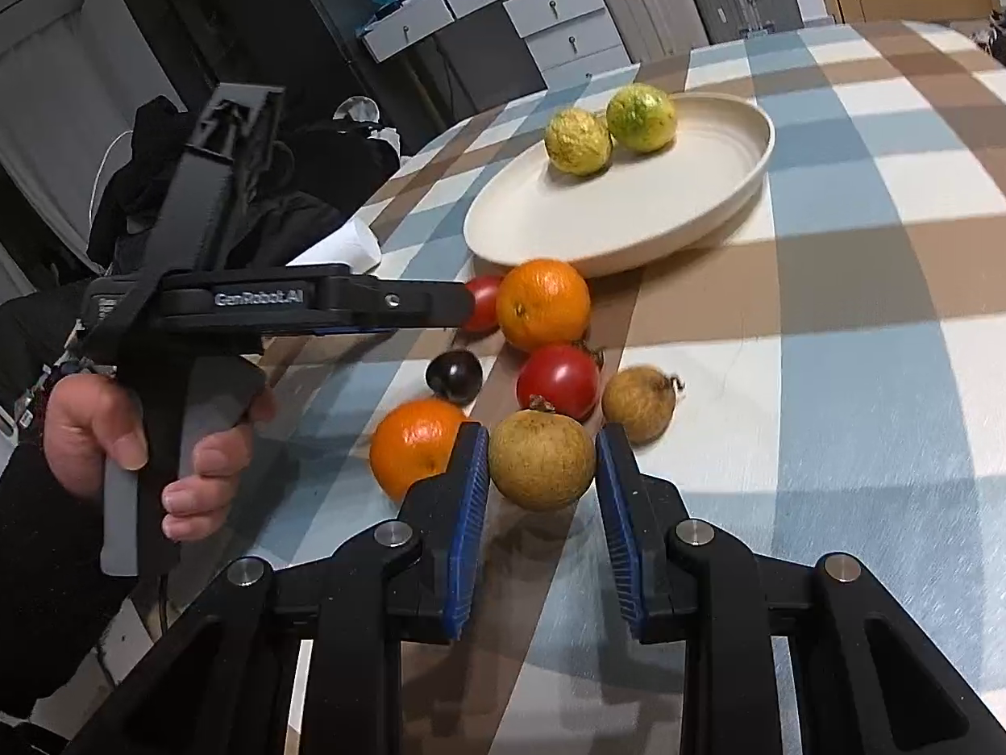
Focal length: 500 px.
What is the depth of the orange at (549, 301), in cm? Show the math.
Physical size ≈ 4.0 cm
Endpoints: (496, 313), (588, 293)
Size in the image = √((588 - 496)² + (313 - 293)²) = 94 px
Distance = focal length · physical size / size in the image = 500 · 4.0 / 94 = 21.3 cm
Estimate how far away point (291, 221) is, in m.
0.69
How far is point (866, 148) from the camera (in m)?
0.23
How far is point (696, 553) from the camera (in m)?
0.07
